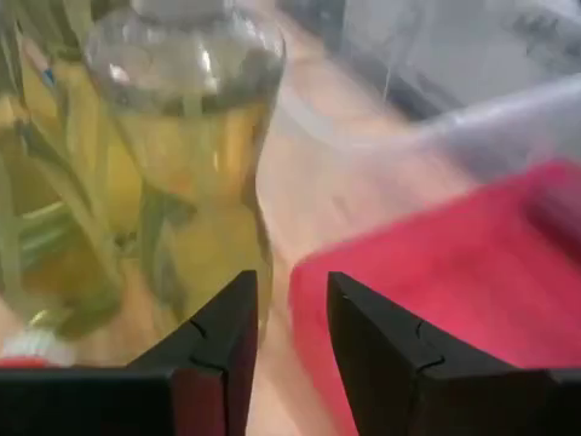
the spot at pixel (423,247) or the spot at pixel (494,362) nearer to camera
The spot at pixel (494,362)
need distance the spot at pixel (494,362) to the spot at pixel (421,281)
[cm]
Around 25.2 centimeters
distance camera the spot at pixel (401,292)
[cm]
Around 29.5 centimeters
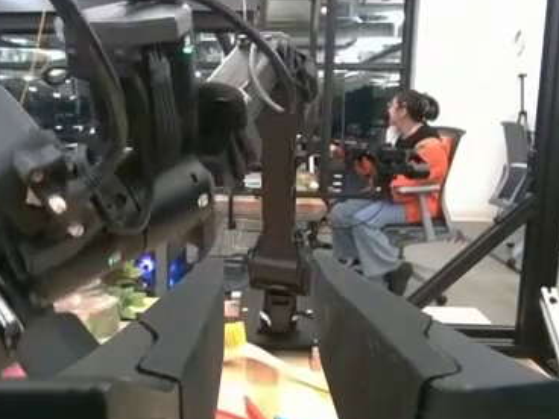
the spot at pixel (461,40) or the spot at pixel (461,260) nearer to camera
The spot at pixel (461,260)
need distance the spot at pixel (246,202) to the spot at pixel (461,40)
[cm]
Around 307.2 centimeters
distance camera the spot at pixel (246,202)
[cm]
Around 200.5 centimeters
